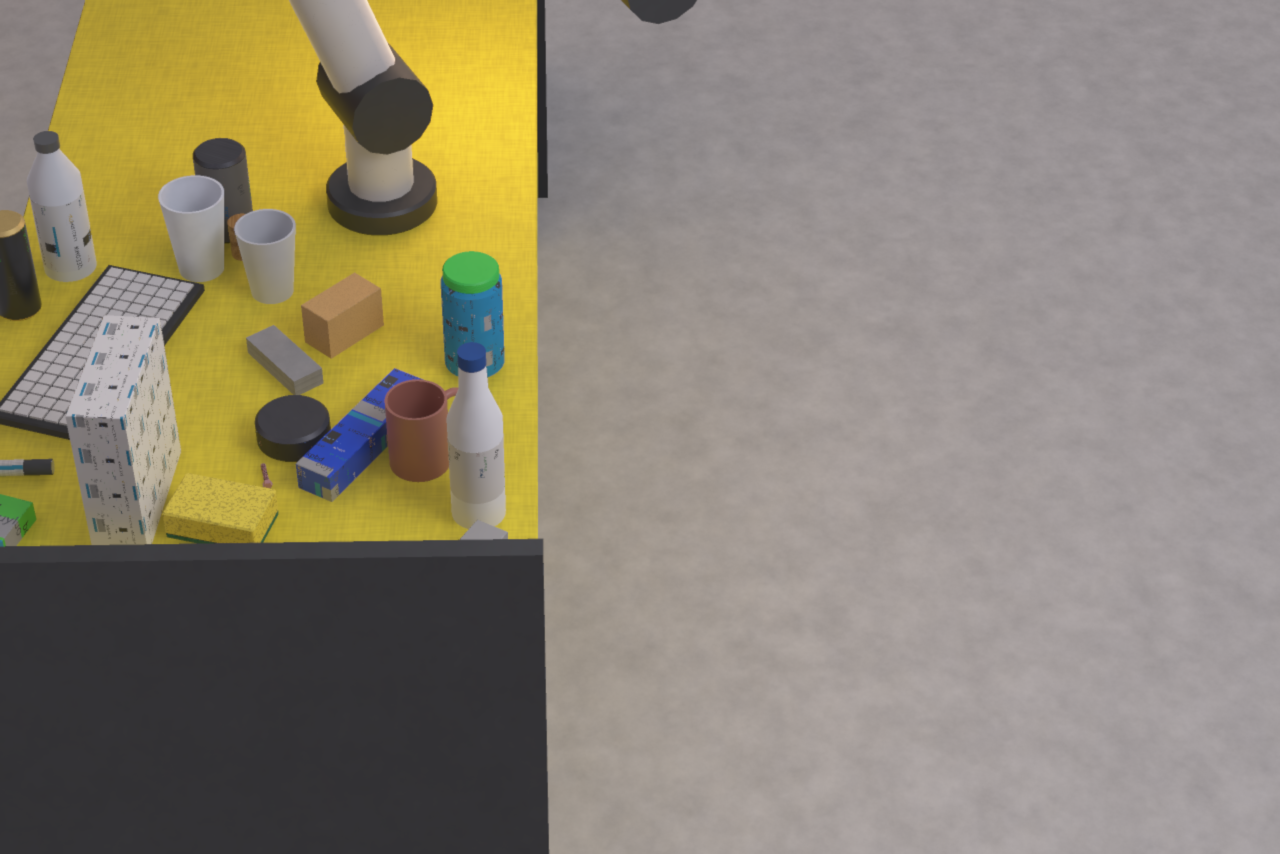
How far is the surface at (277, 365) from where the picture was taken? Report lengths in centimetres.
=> 266
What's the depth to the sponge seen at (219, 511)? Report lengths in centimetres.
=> 245
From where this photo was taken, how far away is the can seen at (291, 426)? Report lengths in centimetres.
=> 256
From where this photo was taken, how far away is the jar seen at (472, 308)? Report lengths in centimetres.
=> 260
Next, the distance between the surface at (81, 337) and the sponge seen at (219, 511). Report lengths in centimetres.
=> 38
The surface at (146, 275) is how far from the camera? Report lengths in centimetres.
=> 279
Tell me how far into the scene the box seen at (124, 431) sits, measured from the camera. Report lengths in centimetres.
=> 233
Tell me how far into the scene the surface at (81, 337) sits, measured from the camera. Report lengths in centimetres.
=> 270
